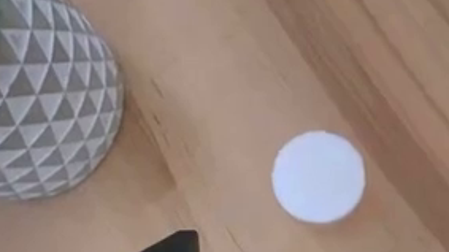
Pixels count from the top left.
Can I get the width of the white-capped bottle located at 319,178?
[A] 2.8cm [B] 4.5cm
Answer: B
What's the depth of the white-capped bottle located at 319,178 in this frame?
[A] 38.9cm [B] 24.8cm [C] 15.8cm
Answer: B
